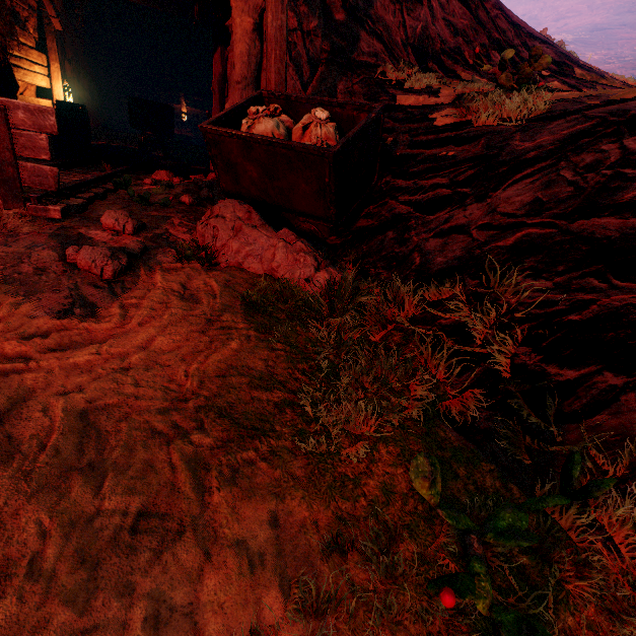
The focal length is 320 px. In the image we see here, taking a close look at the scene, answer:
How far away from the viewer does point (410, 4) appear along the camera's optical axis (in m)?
5.90

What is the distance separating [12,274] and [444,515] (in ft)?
10.3

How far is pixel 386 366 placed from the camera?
2083 millimetres

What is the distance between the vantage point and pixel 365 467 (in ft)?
5.31

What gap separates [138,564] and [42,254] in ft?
8.31

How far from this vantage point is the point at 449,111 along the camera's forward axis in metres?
4.25

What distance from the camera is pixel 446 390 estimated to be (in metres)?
2.02

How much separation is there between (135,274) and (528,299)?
116 inches

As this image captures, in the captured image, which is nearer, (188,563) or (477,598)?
(477,598)

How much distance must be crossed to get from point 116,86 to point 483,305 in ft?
63.5

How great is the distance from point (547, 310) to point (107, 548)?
2.41m

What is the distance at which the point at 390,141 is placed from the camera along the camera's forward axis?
13.5 feet

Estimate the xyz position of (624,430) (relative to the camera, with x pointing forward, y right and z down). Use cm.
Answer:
(153, 143, 53)

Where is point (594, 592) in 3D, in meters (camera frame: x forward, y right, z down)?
(1.22, 1.03, 1.02)

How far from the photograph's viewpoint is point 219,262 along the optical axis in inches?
120

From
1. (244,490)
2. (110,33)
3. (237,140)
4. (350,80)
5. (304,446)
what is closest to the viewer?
(244,490)

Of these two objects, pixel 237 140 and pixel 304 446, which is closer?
pixel 304 446

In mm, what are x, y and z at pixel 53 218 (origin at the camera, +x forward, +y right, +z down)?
(3161, -2599, -975)

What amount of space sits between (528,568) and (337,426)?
0.96 metres

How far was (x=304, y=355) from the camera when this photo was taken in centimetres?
213

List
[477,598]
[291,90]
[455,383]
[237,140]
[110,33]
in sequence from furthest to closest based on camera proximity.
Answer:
[110,33]
[291,90]
[237,140]
[455,383]
[477,598]

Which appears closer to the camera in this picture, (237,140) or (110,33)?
(237,140)

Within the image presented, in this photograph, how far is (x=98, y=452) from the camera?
4.84 ft
